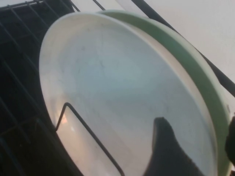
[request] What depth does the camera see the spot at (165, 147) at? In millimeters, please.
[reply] Its depth is about 83 mm.
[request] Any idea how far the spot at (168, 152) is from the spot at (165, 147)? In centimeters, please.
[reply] They're about 0.4 cm apart.
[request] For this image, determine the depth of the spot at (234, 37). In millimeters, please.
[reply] Somewhere near 271 mm.
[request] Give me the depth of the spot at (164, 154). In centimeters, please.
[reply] The camera is 7.8 cm from the spot at (164, 154).
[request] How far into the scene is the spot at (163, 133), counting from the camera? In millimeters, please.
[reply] Roughly 94 mm from the viewpoint.
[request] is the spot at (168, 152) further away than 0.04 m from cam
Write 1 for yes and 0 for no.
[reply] 1
